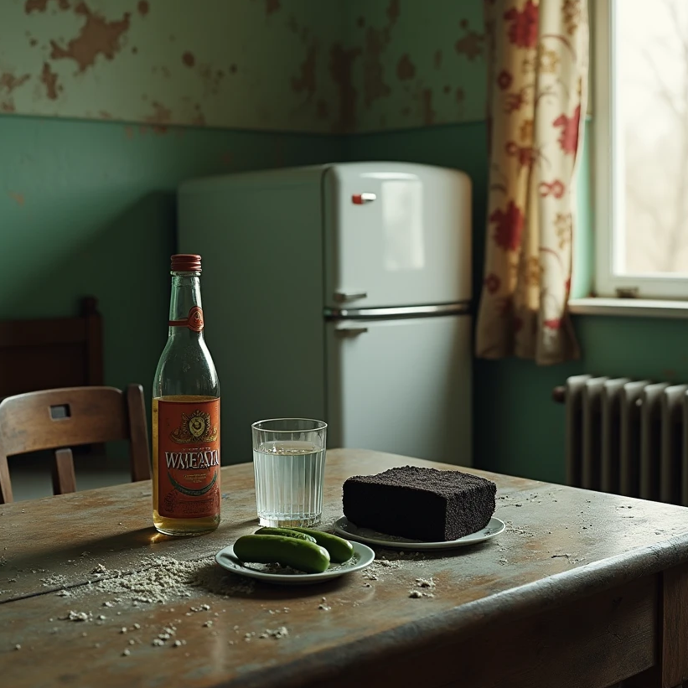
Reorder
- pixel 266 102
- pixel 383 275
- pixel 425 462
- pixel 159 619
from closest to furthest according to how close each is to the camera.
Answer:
pixel 159 619
pixel 425 462
pixel 383 275
pixel 266 102

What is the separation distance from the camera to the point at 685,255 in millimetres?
3187

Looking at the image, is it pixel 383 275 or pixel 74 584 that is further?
pixel 383 275

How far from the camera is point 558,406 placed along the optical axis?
337 cm

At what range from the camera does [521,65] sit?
10.6 feet

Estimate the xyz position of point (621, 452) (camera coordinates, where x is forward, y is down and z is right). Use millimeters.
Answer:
(2929, 297, 756)

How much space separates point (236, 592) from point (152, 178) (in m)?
2.55

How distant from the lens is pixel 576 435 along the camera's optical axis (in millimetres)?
3117

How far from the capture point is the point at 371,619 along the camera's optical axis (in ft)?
3.47

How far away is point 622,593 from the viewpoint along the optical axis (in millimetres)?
1317

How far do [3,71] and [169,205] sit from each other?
0.70 m

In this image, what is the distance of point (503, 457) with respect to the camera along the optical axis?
3528mm

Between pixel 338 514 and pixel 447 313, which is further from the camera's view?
pixel 447 313

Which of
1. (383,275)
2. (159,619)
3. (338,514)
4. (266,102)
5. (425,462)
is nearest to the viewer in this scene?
(159,619)

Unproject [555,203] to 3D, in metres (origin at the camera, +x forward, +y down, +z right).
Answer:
(3.16, -0.42, 0.62)

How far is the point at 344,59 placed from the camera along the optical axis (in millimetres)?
4006

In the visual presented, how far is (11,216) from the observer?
10.4 ft

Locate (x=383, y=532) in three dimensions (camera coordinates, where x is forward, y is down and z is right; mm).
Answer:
(1360, 239, 50)

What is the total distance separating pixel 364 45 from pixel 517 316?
1.29 meters

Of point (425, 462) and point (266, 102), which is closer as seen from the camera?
point (425, 462)

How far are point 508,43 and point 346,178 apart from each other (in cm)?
69

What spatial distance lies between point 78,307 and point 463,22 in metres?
1.58

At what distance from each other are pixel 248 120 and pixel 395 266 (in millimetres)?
941
